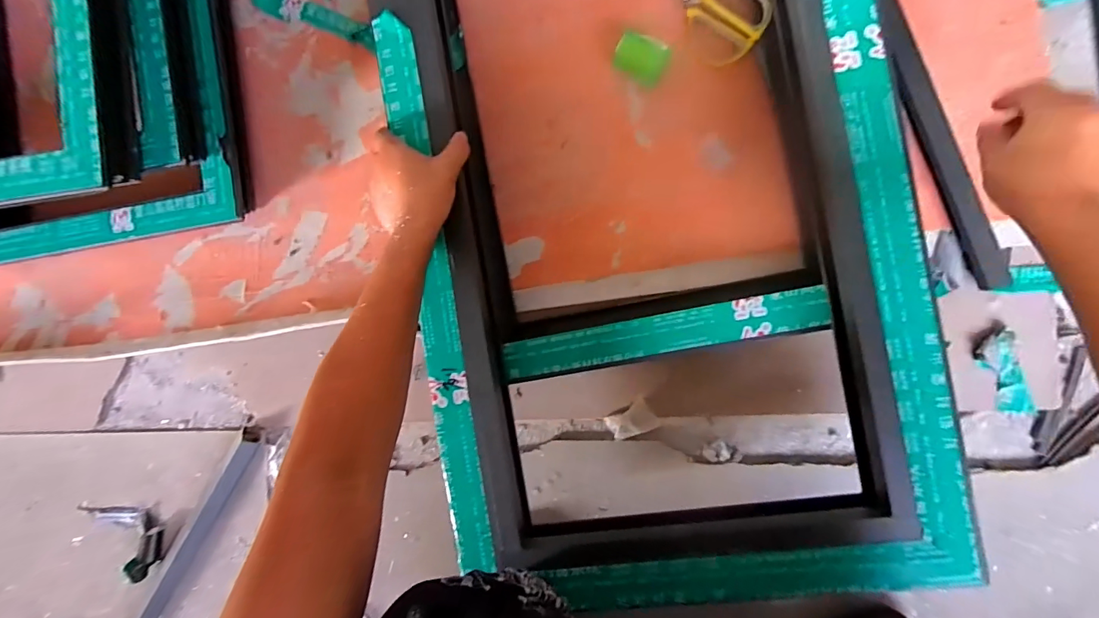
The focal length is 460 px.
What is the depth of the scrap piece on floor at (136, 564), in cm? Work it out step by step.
Opposite edges: (82, 504), (138, 582)
True size ≈ 14.0 cm
Apparent size = √((138 − 82)² + (582 − 504)²) = 96 px
Depth = focal length × true size ÷ apparent size = 460 × 14.0 ÷ 96 = 67.1 cm
